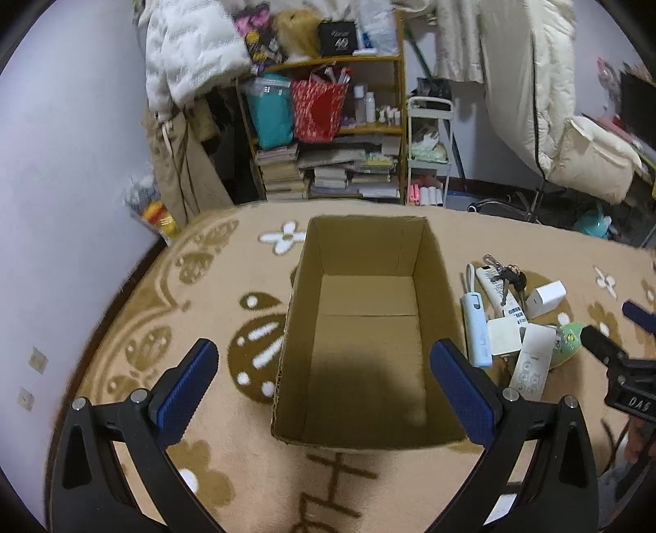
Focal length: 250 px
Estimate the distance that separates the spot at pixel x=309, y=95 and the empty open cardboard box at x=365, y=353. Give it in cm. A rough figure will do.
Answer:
About 89cm.
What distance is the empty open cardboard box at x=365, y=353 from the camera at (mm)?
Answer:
Somewhere near 292mm.
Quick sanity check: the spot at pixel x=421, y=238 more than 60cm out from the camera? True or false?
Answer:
False.
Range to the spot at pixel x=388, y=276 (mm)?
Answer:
Its depth is about 368mm.
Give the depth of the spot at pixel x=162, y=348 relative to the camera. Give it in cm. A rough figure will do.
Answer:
The depth is 32cm.
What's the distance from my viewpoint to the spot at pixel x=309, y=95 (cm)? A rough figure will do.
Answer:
Depth: 77cm.
